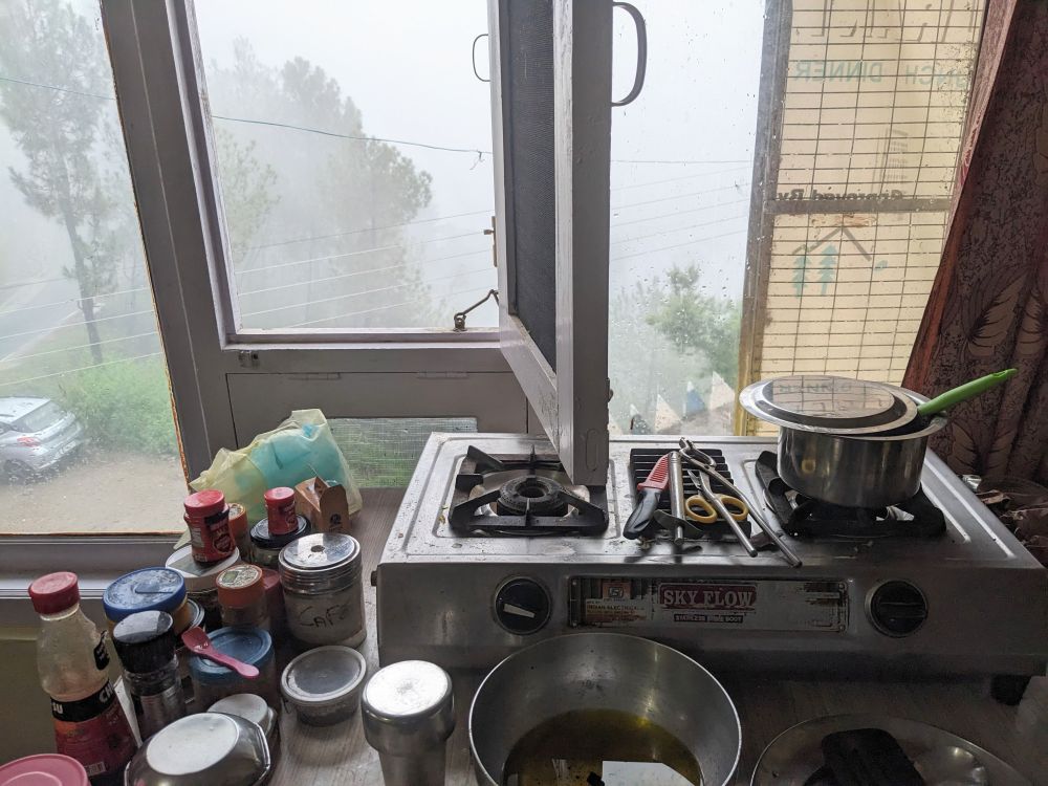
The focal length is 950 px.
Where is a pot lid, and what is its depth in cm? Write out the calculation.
Location: (829, 404)
Edges: (739, 397), (915, 410)
Size in the image = √((915 - 739)² + (410 - 397)²) = 176 px
Real size ≈ 18.5 cm
Distance from the camera = focal length · real size / size in the image = 950 · 18.5 / 176 = 99.9 cm
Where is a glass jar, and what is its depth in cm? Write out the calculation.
Location: (150, 669)
Edges: (140, 611), (160, 728)
Size in the image = √((160 - 140)² + (728 - 611)²) = 119 px
Real size ≈ 11.2 cm
Distance from the camera = focal length · real size / size in the image = 950 · 11.2 / 119 = 89.4 cm
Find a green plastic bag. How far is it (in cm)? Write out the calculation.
Location: (280, 464)
Edges: (190, 483), (341, 452)
Size in the image = √((341 - 190)² + (483 - 452)²) = 154 px
Real size ≈ 21.3 cm
Distance from the camera = focal length · real size / size in the image = 950 · 21.3 / 154 = 131.4 cm
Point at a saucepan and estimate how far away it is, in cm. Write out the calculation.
Location: (854, 434)
Edges: (747, 411), (1013, 373)
Size in the image = √((1013 - 747)² + (411 - 373)²) = 269 px
Real size ≈ 27.3 cm
Distance from the camera = focal length · real size / size in the image = 950 · 27.3 / 269 = 96.4 cm
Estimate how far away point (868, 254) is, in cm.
137.2
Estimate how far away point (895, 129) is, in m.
1.31
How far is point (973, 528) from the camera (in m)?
0.99
